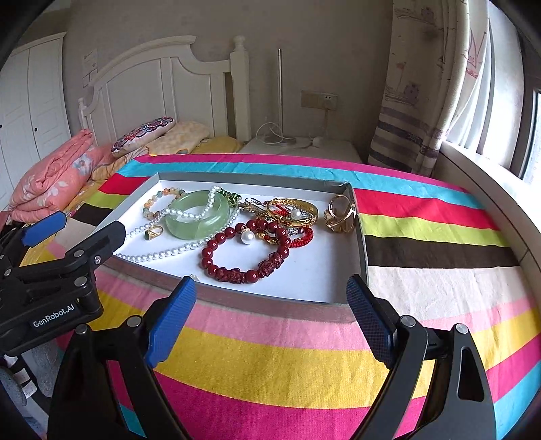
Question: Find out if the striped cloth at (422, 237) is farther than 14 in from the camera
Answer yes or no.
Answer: no

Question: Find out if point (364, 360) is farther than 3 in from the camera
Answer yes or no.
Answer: yes

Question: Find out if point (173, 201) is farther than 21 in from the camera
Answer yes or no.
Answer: no

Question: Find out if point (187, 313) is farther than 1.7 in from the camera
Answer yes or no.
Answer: yes

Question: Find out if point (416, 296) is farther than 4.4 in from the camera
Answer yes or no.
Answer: yes

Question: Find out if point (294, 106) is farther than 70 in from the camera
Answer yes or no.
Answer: no

